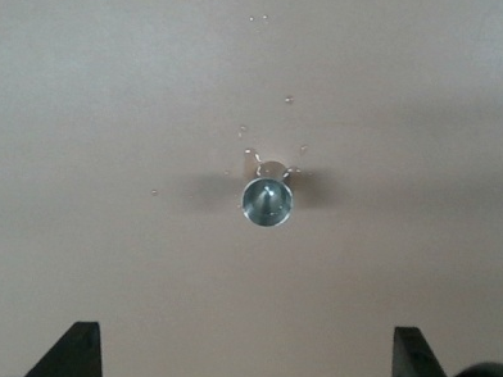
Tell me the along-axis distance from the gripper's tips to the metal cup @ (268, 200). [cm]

34.4 centimetres

